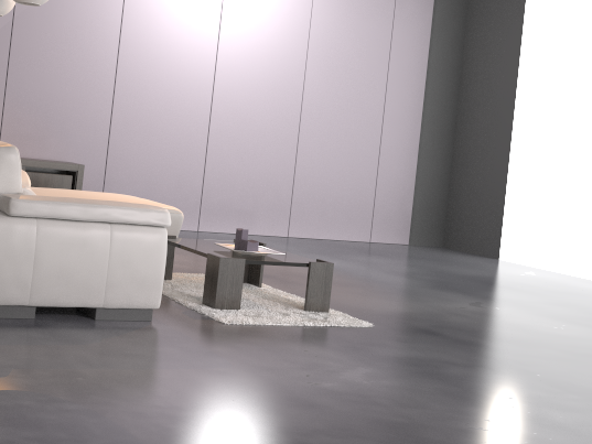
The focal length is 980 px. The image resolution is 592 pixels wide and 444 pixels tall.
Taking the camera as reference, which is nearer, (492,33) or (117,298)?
(117,298)

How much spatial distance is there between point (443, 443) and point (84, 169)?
605 cm

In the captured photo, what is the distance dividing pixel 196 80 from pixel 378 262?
2.42m

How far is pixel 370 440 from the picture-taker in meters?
3.15

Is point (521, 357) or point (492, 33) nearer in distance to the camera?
point (521, 357)

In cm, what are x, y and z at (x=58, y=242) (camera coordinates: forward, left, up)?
(428, 105, -10)

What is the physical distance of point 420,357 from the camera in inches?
180

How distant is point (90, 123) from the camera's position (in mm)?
8645

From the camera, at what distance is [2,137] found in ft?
27.1

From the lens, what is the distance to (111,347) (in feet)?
12.9

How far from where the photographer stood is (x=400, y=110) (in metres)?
10.4

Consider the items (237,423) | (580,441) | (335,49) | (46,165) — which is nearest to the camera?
(237,423)

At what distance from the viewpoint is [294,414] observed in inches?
131

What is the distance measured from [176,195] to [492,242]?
332 centimetres

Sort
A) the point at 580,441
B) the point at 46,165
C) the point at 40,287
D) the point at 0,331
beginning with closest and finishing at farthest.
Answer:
the point at 580,441 → the point at 0,331 → the point at 40,287 → the point at 46,165

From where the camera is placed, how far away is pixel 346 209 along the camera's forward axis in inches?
401

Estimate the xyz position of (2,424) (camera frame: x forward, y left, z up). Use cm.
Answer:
(279, 84, -58)

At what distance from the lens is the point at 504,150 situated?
33.4ft

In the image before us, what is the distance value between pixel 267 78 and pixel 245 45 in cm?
40

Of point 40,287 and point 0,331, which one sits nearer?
point 0,331

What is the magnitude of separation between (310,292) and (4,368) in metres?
2.24

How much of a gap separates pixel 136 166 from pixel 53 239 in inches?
186

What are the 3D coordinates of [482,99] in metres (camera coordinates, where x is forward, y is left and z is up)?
(10.47, -1.96, 1.30)
